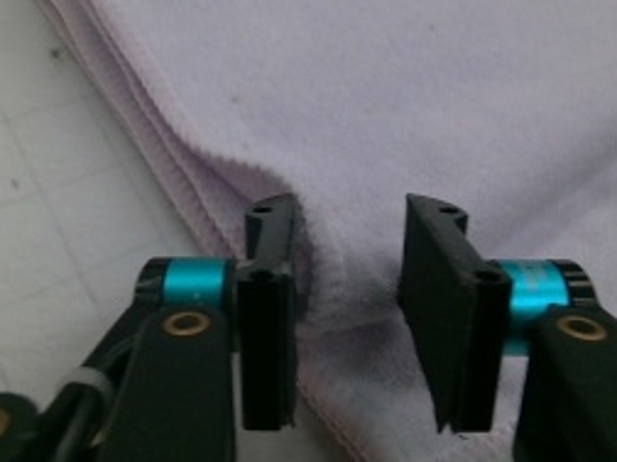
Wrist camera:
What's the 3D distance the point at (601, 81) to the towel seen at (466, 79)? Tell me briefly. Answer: Around 5.2 cm.
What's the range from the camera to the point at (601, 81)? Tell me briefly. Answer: Around 17.4 cm.
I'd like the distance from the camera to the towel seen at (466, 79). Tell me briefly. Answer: Roughly 15.8 cm from the viewpoint.
